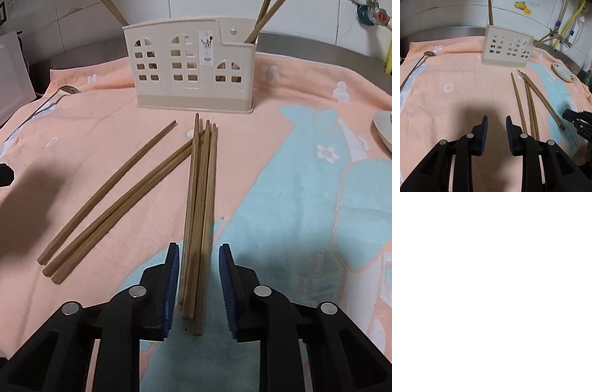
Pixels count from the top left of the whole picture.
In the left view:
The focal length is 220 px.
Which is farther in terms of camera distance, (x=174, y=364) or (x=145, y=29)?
(x=145, y=29)

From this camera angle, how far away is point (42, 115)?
1.176ft

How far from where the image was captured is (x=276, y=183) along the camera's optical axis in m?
0.207

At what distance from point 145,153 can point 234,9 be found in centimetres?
32.9

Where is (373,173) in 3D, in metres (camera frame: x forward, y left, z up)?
(0.209, -0.219, 0.027)

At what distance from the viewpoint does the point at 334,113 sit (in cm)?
31.4

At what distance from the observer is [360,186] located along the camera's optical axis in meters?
0.196

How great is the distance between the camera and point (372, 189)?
19.2cm

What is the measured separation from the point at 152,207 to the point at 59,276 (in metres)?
0.104

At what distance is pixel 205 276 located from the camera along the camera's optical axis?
0.485ft

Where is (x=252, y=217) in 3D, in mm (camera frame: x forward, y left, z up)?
(182, -48, -18)

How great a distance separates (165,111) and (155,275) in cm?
29.0

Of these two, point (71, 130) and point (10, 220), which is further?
point (71, 130)

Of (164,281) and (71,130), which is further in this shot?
(71,130)

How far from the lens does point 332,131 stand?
0.903 ft

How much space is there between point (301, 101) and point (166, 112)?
0.240 meters

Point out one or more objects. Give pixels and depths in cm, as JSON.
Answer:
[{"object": "holder", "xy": [194, 69], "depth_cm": 27.2}]

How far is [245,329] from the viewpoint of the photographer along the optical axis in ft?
0.217
